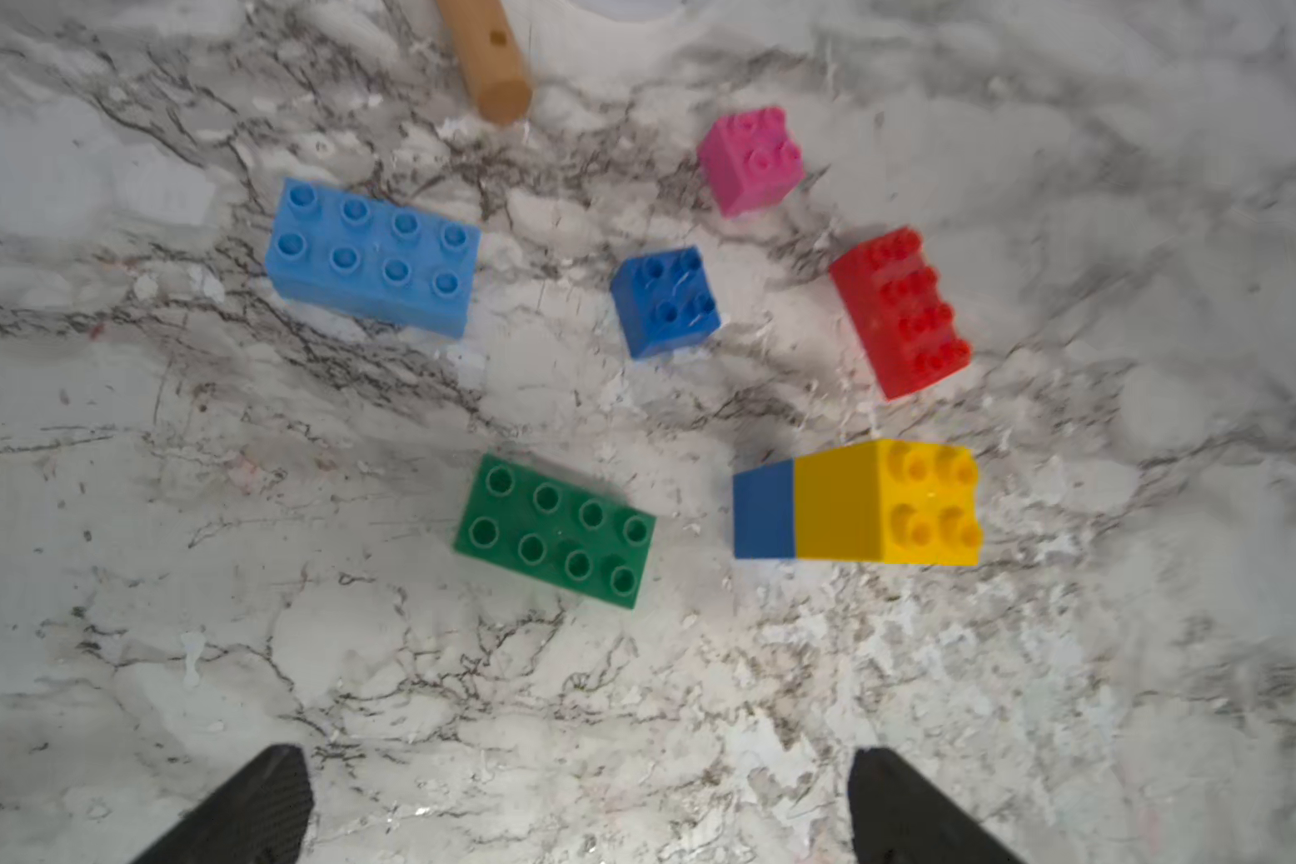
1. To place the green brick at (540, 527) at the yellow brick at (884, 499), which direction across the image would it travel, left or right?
right
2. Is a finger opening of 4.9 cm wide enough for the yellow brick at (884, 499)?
yes
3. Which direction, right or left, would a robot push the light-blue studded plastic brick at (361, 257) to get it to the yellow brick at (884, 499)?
right
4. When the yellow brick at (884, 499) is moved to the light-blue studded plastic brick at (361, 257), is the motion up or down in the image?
up
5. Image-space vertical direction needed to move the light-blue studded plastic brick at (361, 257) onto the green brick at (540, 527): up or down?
down
